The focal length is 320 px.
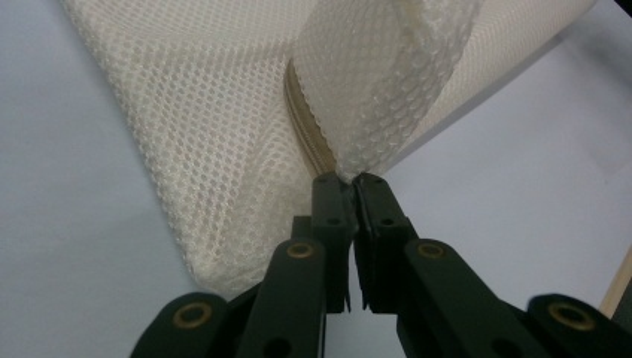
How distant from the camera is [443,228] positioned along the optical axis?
17.0cm

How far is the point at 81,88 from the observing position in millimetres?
127

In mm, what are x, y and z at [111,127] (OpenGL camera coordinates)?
(-80, 20, -125)

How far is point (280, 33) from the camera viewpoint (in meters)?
0.174

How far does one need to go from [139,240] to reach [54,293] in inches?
1.08

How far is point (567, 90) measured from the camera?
0.284 metres

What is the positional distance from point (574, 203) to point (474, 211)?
3.83 inches

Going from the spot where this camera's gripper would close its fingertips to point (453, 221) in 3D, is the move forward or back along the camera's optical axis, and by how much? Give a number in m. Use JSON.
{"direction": "forward", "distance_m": 0.061}

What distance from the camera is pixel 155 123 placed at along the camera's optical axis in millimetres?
128

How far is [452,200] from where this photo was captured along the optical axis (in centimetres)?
18.0

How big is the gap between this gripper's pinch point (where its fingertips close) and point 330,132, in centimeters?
2.5

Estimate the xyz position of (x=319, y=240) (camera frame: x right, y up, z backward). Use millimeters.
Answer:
(1, -15, -77)

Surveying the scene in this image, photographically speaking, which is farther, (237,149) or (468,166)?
(468,166)

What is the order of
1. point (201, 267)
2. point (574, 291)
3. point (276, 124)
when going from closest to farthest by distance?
point (201, 267) → point (276, 124) → point (574, 291)

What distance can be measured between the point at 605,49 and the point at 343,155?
41.8 cm

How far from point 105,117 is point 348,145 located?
9.7 centimetres

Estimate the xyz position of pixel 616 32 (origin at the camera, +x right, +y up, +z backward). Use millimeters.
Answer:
(356, 174, -382)

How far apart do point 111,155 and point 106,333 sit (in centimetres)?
6.2

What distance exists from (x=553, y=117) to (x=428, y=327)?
270mm

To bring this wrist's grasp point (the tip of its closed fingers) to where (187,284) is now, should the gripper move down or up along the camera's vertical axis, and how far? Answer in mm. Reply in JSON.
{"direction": "down", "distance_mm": 29}

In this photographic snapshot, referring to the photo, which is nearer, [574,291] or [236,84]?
[236,84]

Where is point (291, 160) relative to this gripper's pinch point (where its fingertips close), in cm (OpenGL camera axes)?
(-1.9, 1.4, -0.5)

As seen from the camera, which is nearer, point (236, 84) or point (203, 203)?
point (203, 203)

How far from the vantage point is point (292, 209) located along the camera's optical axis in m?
0.110

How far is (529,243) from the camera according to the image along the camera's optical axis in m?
0.190

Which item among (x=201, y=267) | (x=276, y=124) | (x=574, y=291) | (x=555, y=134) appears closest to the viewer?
(x=201, y=267)

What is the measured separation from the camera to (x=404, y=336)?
0.242ft
